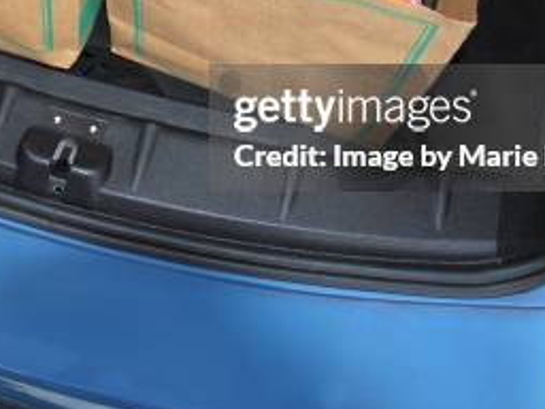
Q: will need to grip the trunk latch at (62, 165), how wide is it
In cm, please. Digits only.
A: 8.4
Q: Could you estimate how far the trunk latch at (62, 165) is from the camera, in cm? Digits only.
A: 154.7
